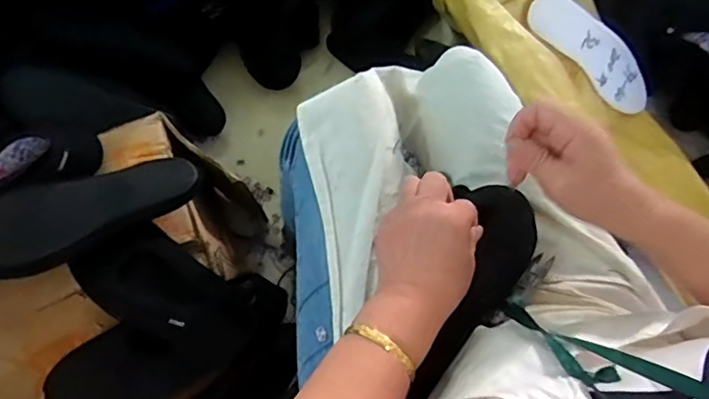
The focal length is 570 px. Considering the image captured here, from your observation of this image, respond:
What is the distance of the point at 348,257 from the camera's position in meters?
0.551

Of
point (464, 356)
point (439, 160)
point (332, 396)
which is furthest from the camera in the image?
point (439, 160)

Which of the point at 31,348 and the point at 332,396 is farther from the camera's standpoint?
the point at 31,348

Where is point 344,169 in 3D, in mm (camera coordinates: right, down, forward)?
(-10, -30, 578)

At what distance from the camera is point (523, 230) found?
0.532 meters

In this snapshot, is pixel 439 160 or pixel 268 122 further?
pixel 268 122

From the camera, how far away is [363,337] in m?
0.406

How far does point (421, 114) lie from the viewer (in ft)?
2.094

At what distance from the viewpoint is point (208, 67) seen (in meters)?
1.048

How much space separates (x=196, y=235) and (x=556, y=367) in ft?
1.717

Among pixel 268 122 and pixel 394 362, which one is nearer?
pixel 394 362

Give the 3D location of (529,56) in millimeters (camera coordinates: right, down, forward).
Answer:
(264, -216, 852)

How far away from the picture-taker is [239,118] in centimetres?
108.6

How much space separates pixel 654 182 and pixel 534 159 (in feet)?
1.937

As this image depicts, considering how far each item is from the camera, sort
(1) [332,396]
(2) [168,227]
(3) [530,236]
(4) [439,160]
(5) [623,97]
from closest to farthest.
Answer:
(1) [332,396] → (3) [530,236] → (4) [439,160] → (2) [168,227] → (5) [623,97]

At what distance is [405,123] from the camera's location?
2.181ft

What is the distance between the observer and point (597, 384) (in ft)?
1.026

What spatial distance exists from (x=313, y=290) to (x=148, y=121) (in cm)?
37.7

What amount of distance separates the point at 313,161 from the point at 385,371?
0.820 ft

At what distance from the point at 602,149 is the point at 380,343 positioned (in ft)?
0.719

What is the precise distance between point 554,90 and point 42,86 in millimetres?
741

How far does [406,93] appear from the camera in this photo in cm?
66.6

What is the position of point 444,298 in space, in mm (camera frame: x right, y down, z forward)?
(69, 76, 436)
